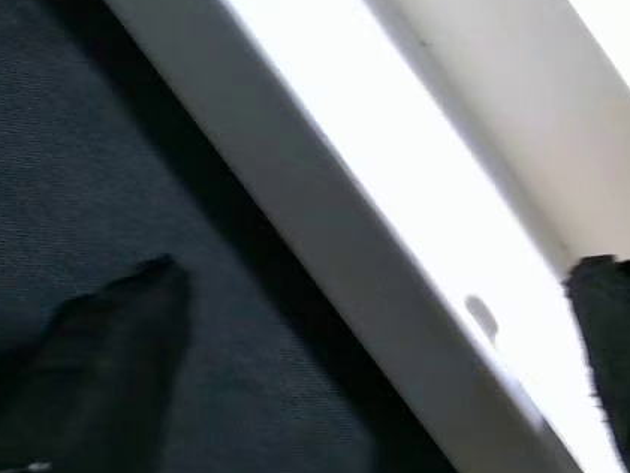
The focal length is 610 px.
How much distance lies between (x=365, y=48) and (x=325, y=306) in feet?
0.192

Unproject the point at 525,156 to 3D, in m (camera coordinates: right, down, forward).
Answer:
(0.051, -0.019, 0.145)

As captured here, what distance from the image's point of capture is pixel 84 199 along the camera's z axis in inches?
4.26

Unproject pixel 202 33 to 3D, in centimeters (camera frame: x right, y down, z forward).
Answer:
(-1.8, -3.2, 9.6)

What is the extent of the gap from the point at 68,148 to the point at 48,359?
0.050m

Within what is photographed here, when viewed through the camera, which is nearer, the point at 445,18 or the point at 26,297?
the point at 26,297

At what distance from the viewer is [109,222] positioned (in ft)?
0.357

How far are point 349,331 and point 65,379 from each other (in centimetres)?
6.9

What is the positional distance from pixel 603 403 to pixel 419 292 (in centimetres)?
3.1

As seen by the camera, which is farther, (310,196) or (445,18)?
(445,18)

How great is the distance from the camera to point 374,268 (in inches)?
3.94

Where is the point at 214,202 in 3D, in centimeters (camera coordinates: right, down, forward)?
(-2.0, -0.7, 11.9)

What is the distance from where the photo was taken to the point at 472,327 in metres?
0.096

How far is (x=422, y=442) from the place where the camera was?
127 millimetres

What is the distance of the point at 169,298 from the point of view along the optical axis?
0.106 meters

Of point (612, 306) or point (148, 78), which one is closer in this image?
point (612, 306)

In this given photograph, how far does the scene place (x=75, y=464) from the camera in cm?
6.1

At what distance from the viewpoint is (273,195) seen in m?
0.103

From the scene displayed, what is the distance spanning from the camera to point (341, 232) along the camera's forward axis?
0.329 ft

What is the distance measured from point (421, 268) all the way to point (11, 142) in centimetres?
7.3

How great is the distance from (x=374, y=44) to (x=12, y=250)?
87 millimetres
